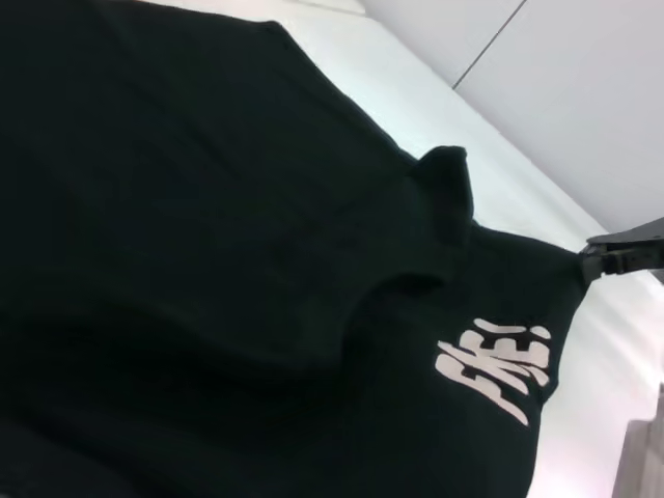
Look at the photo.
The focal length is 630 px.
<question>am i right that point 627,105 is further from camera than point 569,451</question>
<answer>Yes.</answer>
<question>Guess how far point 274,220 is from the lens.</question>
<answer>Approx. 405 millimeters.</answer>
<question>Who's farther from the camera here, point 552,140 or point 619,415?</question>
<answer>Point 552,140.</answer>
